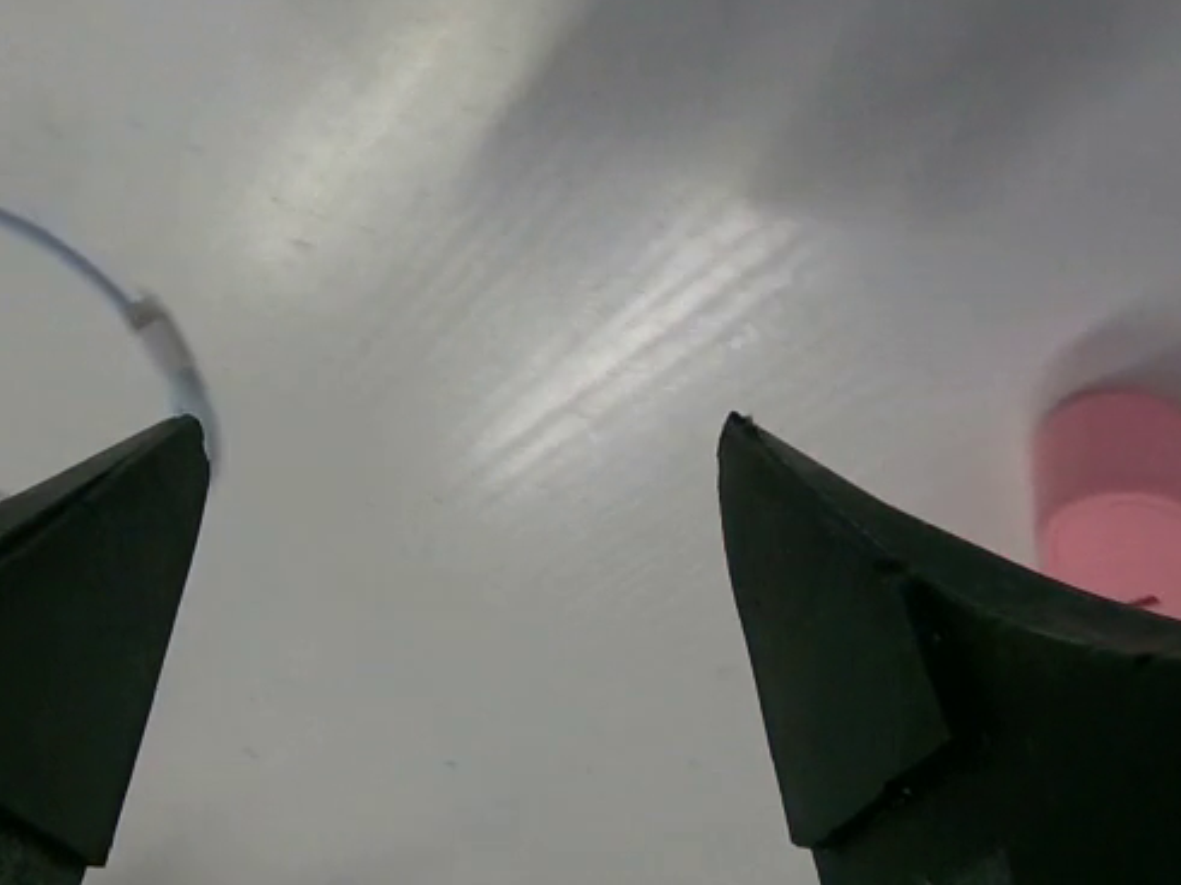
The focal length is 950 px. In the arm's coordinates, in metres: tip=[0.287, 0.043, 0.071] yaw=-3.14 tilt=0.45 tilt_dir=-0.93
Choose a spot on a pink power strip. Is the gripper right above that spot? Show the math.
Pink power strip: at (1136, 477)
Going straight down, the gripper lands at: (550, 270)
Gap right in the picture ≈ 0.110 m
Gap up in the picture ≈ -0.013 m
Picture right, in the arm's axes = (cos(yaw), sin(yaw)) = (cos(-3.14), sin(-3.14)) = (-1.000, -0.002)
Picture up, in the arm's axes = (-sin(yaw), cos(yaw)) = (0.002, -1.000)
Move = gap right × picture right + gap up × picture up = 0.110 × (-1.000, -0.002) + (-0.013) × (0.002, -1.000) = (-0.110, 0.013) m
New position = tip + move = (0.287, 0.043) + (-0.110, 0.013) = (0.177, 0.056) m
Distance to move = √((-0.110)² + 0.013²) = 0.111 m
Lined up (within 0.02 m)? 0.111 ≥ 0.02, so no
